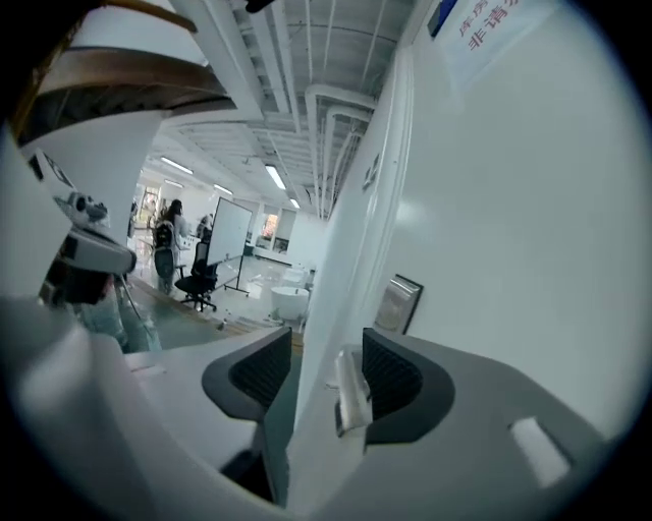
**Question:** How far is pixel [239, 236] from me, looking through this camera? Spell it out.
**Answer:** two hundred forty-three centimetres

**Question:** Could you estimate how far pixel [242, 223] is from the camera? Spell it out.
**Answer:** two hundred thirty-nine centimetres

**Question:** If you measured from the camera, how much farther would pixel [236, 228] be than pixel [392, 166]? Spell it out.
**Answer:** one hundred ninety-one centimetres

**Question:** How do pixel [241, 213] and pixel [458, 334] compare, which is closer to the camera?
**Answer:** pixel [458, 334]

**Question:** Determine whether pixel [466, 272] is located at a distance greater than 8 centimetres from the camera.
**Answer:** yes

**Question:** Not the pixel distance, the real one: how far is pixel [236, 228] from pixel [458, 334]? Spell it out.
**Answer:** two hundred sixty-seven centimetres

